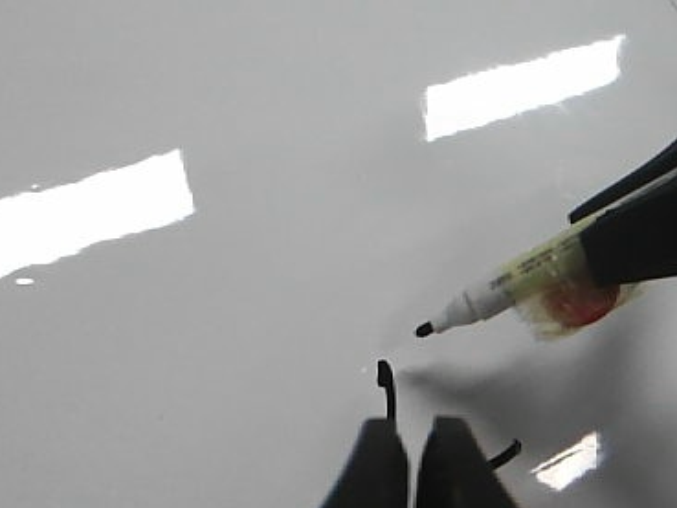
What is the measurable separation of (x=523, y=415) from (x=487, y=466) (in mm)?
287

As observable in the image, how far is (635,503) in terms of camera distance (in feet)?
1.25

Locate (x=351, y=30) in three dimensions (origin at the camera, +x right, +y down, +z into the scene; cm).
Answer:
(0.6, -10.5, 42.2)

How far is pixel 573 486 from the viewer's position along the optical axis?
37.1 centimetres

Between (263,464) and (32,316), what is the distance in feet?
0.29

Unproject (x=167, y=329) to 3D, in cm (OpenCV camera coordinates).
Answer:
(-5.8, 2.5, 31.6)

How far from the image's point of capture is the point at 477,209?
16.31 inches

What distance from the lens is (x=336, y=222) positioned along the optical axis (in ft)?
1.21

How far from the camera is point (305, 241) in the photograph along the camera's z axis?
359 millimetres

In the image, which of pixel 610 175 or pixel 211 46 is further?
pixel 610 175

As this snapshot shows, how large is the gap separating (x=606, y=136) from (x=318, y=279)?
0.22 meters

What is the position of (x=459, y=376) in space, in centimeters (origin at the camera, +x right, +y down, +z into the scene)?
(5.0, 5.0, 36.8)

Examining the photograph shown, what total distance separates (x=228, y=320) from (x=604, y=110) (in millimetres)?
280

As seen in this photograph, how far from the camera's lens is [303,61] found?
15.66 inches

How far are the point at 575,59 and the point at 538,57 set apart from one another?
3.2cm

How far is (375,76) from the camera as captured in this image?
16.46 inches

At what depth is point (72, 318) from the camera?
30.3 cm

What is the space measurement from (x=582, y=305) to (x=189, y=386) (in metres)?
0.14

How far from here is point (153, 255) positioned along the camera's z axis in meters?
0.33

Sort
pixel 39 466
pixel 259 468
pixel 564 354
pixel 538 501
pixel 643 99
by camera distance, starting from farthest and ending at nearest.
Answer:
1. pixel 643 99
2. pixel 564 354
3. pixel 538 501
4. pixel 259 468
5. pixel 39 466

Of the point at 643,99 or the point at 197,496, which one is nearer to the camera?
the point at 197,496

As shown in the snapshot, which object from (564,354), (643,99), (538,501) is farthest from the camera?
(643,99)

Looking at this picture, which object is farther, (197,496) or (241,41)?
(241,41)
